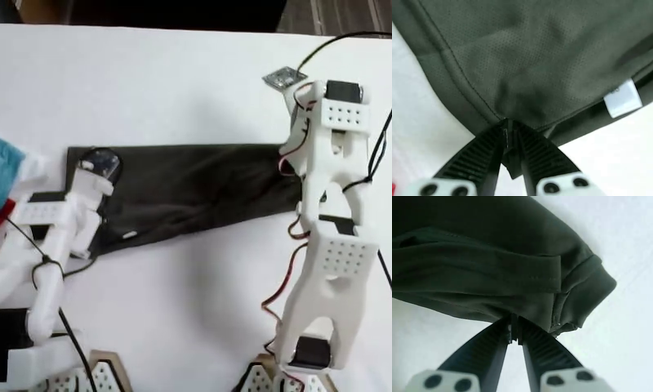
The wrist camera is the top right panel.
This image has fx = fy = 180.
[request] Compare the depth of point x=449, y=186 and point x=509, y=58. Which is farther?
[reply] Point x=509, y=58
[request] what is distance of point x=569, y=79 to the camera
Give it in cm.
[reply] 10.6 centimeters
[request] how far away is the white label at pixel x=622, y=98 from the camera in this shot
Give it in cm.
[reply] 11.0 centimeters
[request] What is the distance between point x=449, y=186 and the white label at pixel x=622, y=98, measured point to point (cm)?
[reply] 10.2 centimeters
[request] distance point x=509, y=58 and point x=644, y=187
Give it in cm.
[reply] 13.6 centimeters
[request] what is distance of point x=411, y=44 to the camera
Give it in cm.
[reply] 10.5 centimeters
